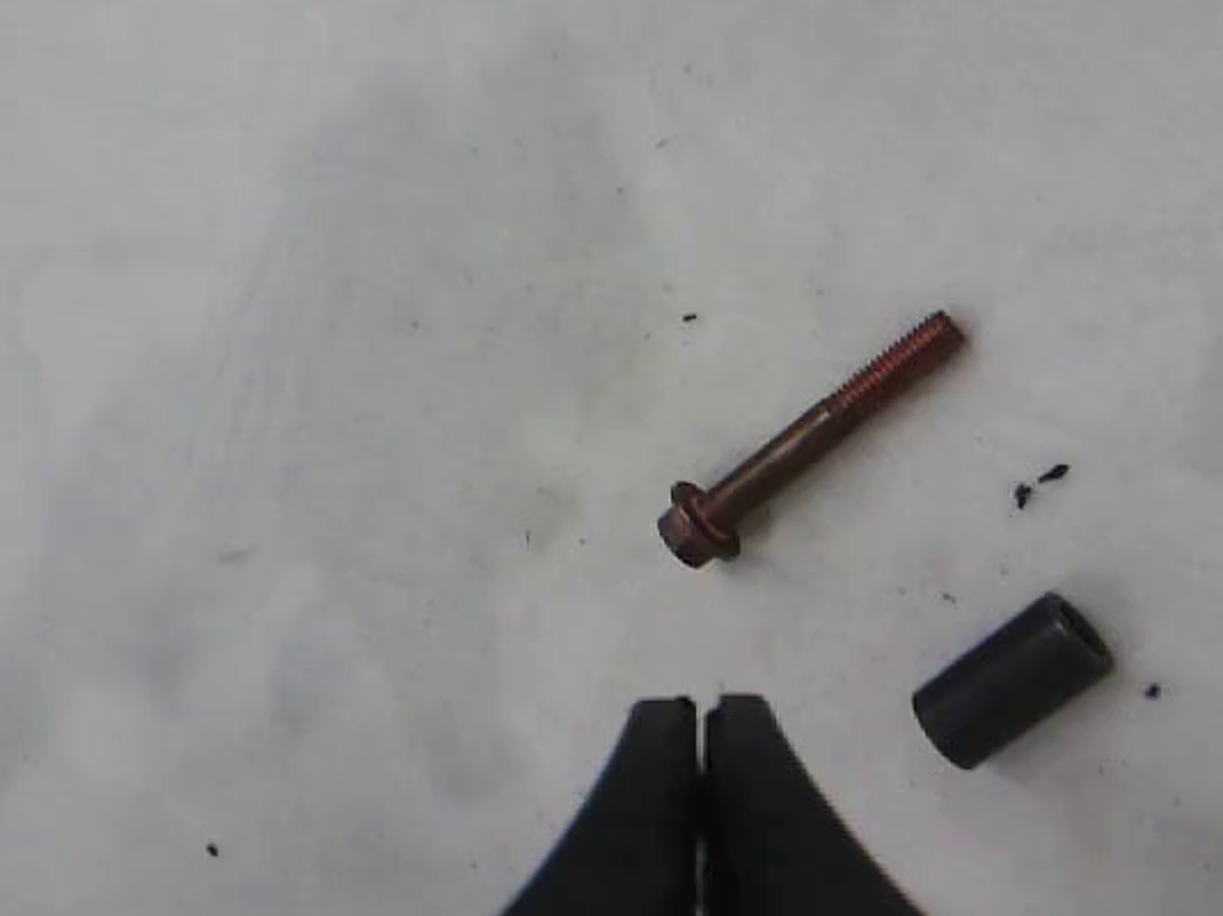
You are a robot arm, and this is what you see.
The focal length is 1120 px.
Input: Checking: how far is the sleeve from my camera right now?
Output: Around 7.8 in.
Input: How long would the sleeve be if I held it up to a ruler?
Output: Around 1.4 in.
